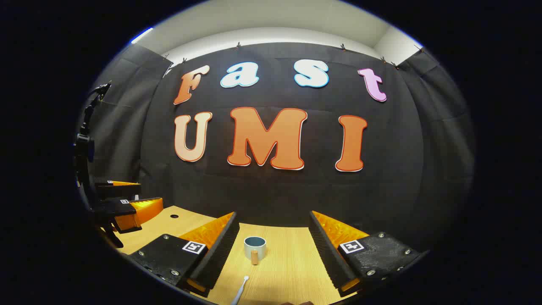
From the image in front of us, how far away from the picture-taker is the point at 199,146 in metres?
0.617

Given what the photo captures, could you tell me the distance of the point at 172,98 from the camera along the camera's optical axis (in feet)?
2.112

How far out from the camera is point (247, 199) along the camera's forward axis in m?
0.597

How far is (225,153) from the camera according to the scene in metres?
0.599

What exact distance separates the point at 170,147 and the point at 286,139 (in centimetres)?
67.1

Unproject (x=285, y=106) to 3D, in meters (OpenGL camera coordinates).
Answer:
(0.058, 0.242, -0.555)

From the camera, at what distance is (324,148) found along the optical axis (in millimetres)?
541

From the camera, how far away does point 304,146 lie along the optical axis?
55.1cm

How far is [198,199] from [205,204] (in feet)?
0.168

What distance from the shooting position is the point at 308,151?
21.68 inches

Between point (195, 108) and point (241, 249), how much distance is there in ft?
2.603

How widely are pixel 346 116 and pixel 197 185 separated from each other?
0.827 metres

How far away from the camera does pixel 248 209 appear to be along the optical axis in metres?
0.600

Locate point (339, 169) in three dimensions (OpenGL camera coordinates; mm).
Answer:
(294, -66, -535)
